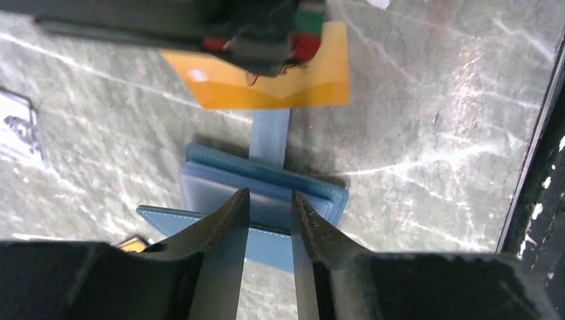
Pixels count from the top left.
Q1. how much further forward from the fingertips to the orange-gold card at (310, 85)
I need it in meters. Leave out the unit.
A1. 0.040

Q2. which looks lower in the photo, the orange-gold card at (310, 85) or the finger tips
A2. the finger tips

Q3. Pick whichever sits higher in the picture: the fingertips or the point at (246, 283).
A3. the fingertips

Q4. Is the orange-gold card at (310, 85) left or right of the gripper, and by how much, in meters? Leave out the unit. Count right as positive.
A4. 0.020

